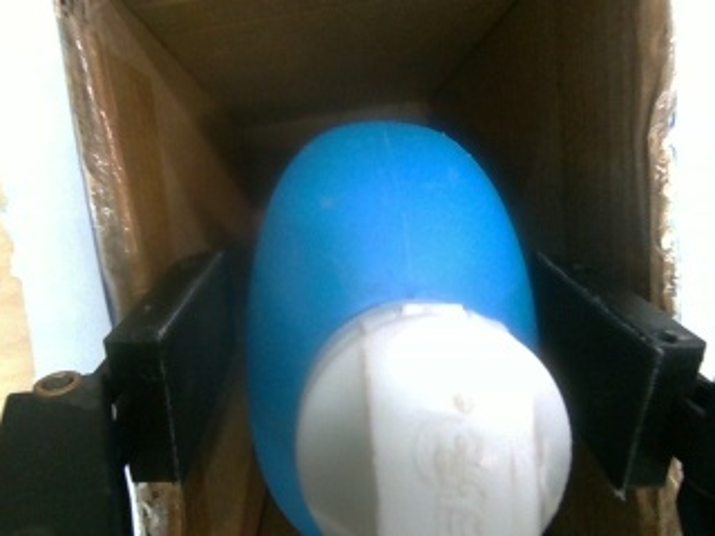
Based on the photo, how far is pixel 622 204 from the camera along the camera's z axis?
92mm

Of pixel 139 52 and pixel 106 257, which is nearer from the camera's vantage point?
pixel 106 257

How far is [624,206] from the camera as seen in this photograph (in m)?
0.092

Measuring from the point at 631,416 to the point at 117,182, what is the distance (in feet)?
0.284

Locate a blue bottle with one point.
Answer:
(383, 291)

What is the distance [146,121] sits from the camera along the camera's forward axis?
9.3cm

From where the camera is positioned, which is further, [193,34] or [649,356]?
[193,34]

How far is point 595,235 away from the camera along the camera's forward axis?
89mm

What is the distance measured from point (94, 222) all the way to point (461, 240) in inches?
2.33

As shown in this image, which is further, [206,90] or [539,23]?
[206,90]

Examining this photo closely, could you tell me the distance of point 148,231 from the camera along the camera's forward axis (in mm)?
78

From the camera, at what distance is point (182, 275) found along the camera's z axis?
0.267ft

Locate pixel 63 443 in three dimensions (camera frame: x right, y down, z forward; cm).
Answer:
(-3.3, 2.0, 5.2)

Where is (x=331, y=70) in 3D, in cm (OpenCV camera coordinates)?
(-0.8, -6.3, 15.3)

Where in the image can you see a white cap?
(439, 429)

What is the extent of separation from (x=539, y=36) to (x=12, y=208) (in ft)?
0.804

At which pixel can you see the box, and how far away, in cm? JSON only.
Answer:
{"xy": [304, 68], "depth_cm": 14.5}

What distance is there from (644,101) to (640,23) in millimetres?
13

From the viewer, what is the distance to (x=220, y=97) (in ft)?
0.521

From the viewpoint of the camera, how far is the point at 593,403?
0.078 metres
